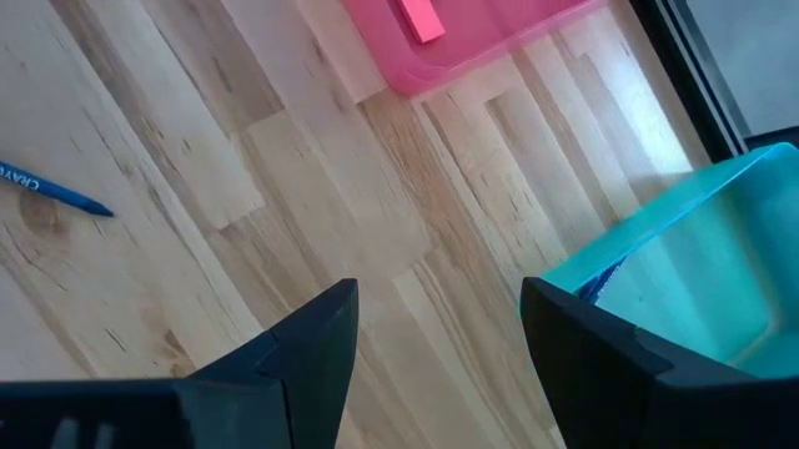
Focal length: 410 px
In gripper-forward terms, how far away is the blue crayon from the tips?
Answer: 12.4cm
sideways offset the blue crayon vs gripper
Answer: Left by 23.1cm
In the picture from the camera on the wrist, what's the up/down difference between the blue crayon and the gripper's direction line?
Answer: Up by 0.3cm
